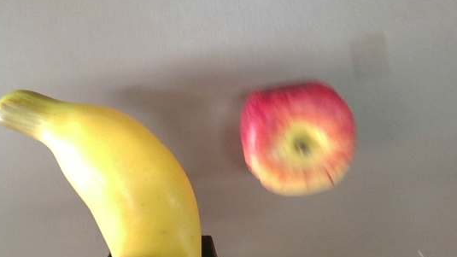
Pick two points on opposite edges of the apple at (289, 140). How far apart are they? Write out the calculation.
Real span ≈ 6.3 cm
Edge pixels: (243, 148), (354, 130)
Apparent span = √((354 - 243)² + (148 - 130)²) = 112 px
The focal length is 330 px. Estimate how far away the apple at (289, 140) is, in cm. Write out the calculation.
Depth = focal length · real span / apparent span = 330 · 6.3 / 112 = 18.6 cm
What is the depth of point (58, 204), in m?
0.276
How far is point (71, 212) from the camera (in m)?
0.277
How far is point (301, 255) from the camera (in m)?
0.271
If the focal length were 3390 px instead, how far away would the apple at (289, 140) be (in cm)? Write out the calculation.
Depth = focal length · real span / apparent span = 3390 · 6.3 / 112 = 190.7 cm
